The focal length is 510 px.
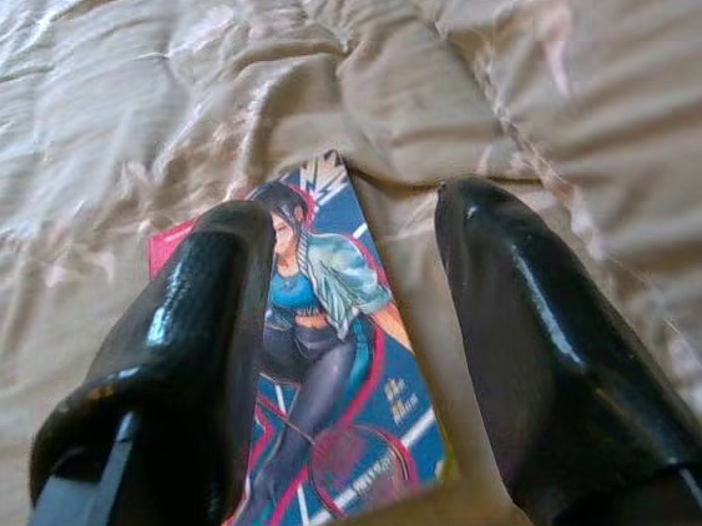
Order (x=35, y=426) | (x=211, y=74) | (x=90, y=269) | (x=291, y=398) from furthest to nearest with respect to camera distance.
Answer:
(x=211, y=74)
(x=90, y=269)
(x=35, y=426)
(x=291, y=398)

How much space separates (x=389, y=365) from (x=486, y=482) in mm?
68

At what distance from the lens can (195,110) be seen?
407 millimetres

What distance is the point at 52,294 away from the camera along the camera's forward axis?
0.35 metres

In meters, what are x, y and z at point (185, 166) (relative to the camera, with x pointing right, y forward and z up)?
(-0.126, 0.374, 0.073)

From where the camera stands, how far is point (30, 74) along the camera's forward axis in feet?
1.67

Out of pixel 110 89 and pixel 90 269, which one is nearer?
pixel 90 269

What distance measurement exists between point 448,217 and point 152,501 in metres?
0.07

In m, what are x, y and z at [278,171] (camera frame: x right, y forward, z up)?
(-0.051, 0.345, 0.064)

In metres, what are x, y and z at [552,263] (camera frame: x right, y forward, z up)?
(0.027, 0.066, 0.000)

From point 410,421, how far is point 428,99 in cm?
22.3

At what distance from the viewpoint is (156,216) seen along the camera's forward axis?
1.173 feet

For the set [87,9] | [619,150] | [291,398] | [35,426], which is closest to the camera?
[619,150]

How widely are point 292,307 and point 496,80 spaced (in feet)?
0.57

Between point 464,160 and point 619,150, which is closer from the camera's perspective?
point 619,150

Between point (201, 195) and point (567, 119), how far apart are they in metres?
0.25

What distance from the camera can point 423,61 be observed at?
0.37 metres

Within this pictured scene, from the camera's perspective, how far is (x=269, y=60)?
0.42 meters

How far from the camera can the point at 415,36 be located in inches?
15.16

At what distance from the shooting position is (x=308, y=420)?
24.6cm

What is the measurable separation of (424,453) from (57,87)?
49.0 cm

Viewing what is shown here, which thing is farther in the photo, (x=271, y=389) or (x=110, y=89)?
(x=110, y=89)

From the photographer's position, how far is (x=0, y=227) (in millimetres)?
398
